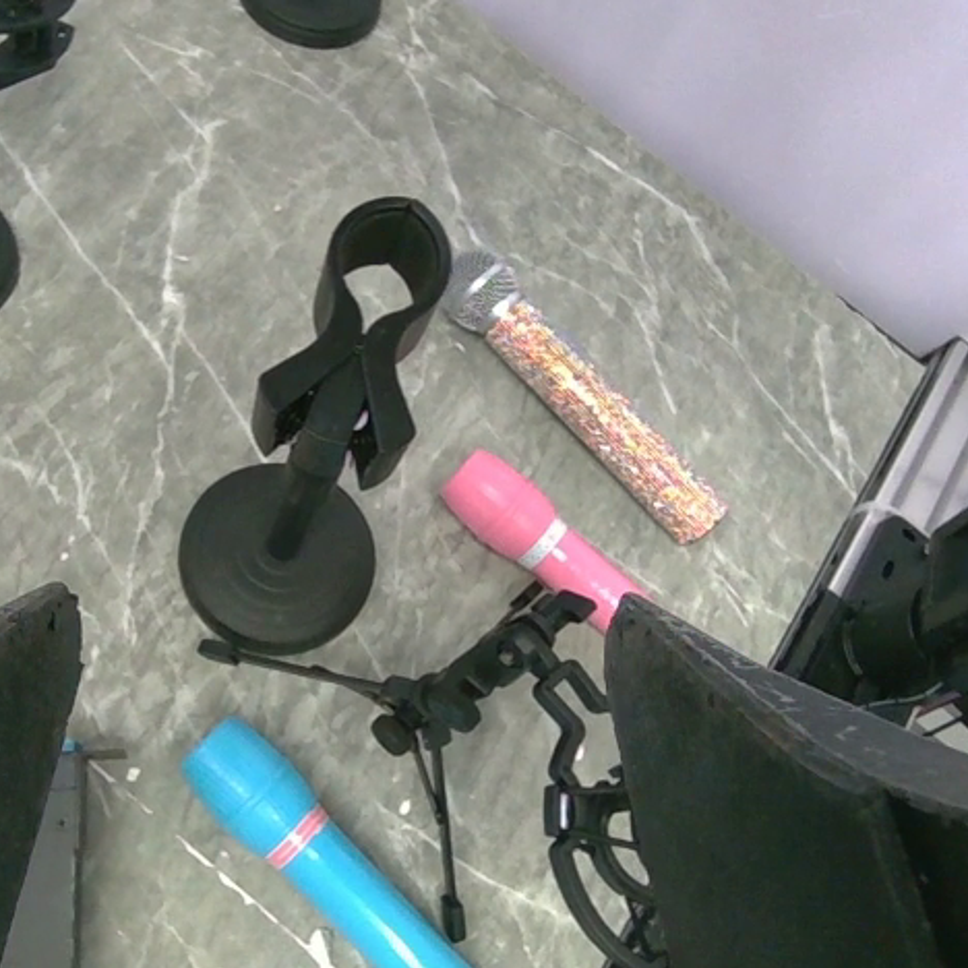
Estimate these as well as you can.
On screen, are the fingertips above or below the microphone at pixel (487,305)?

In the image, the fingertips are below the microphone at pixel (487,305).

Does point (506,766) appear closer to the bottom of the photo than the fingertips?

Yes.

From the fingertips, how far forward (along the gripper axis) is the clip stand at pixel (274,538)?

About 20.2 cm along the axis.

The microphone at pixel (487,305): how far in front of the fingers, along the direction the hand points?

Roughly 36.9 cm.

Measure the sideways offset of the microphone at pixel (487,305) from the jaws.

From here, 7.0 cm right.

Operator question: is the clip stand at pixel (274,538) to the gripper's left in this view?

Yes.

